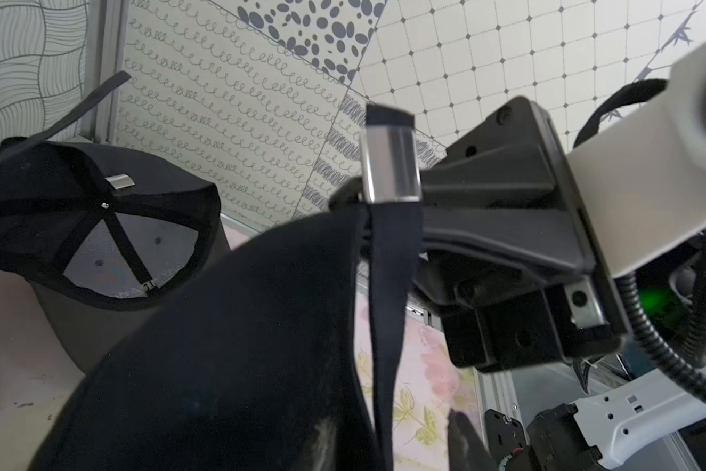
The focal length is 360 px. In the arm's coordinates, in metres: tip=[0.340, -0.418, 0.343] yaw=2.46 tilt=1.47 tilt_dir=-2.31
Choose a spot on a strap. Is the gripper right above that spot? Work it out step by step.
Strap: at (389, 308)
Going straight down, the gripper lands: below the image
Gap right in the image: about -0.013 m
Gap up in the image: about 0.015 m
Image right, in the arm's axes = (cos(yaw), sin(yaw)) = (cos(2.46), sin(2.46)) = (-0.777, 0.630)
Image up, in the arm's axes = (-sin(yaw), cos(yaw)) = (-0.630, -0.777)
Move = gap right * image right + gap up * image up = -0.013 * (-0.777, 0.630) + 0.015 * (-0.630, -0.777) = (0.001, -0.020) m
Target = tip + move = (0.340, -0.418) + (0.001, -0.020) = (0.341, -0.438) m
Length of the move = sqrt(0.001^2 + (-0.020)^2) = 0.02002 m
Lined up (within 0.02 m)? 0.02002 >= 0.02, so no
